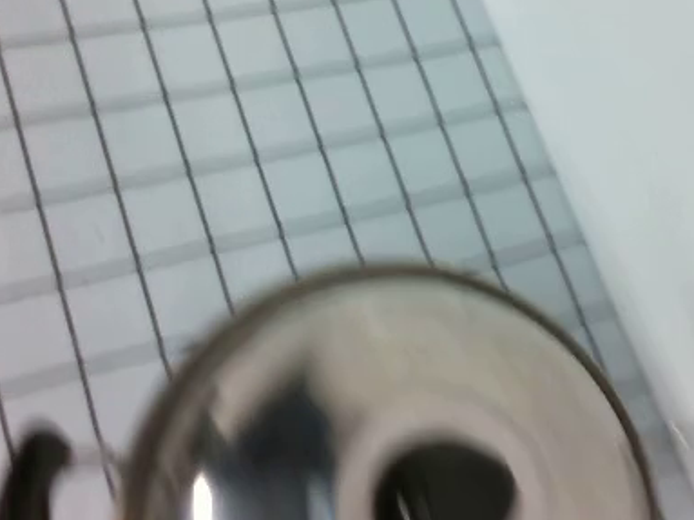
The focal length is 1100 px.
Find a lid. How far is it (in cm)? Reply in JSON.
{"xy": [392, 430], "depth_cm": 43.5}
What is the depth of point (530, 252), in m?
0.67
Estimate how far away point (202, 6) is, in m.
0.67
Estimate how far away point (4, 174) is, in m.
0.59
